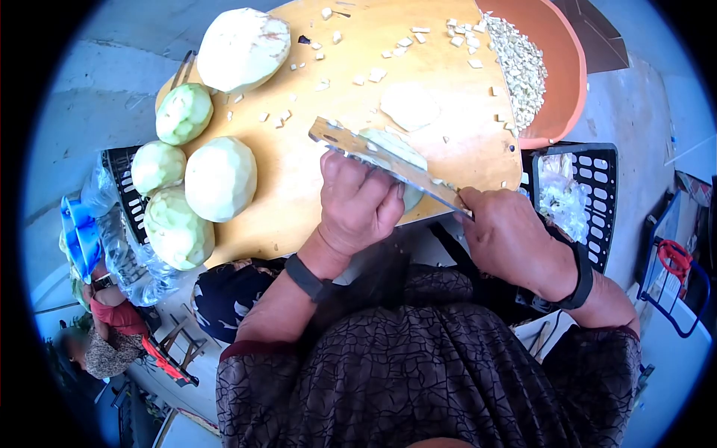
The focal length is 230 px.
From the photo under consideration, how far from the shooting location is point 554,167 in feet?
1.707

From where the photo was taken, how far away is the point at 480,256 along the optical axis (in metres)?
0.185

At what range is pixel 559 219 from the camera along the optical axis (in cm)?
54.8

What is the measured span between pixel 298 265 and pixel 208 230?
167 millimetres

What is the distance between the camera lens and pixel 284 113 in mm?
269

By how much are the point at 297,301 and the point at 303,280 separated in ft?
0.093

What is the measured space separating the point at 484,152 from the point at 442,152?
0.069 m

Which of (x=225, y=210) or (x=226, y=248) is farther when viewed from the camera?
(x=226, y=248)

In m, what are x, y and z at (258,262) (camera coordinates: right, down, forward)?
(-0.189, 0.053, 0.326)

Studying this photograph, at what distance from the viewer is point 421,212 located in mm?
335

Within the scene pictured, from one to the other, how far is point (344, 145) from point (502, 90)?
28.3 centimetres

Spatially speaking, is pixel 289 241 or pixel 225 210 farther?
pixel 289 241

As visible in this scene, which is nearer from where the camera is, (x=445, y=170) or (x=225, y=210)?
(x=225, y=210)

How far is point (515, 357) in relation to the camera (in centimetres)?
18.7

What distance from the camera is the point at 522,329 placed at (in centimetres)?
86.0

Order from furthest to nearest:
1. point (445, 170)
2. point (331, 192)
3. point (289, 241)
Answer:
point (289, 241)
point (445, 170)
point (331, 192)

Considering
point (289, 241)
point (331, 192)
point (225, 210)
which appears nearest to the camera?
point (331, 192)

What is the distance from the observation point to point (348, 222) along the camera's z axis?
0.213m

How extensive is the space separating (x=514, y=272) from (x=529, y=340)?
1119 millimetres

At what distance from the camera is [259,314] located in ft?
0.777

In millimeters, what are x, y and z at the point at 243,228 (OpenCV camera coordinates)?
(-219, -1, 329)

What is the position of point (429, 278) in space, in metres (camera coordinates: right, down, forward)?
(0.081, 0.077, 0.346)

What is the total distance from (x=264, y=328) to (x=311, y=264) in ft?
0.329
